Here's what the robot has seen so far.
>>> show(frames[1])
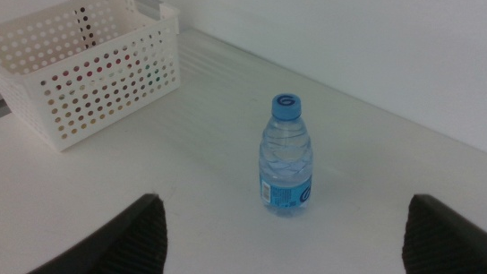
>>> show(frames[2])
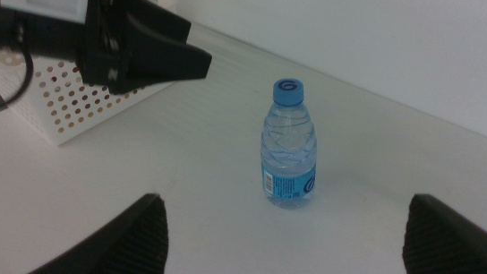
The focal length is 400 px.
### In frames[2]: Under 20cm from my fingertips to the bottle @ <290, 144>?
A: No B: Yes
A: No

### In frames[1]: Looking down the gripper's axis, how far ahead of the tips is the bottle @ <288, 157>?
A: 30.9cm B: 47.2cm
A: 30.9cm

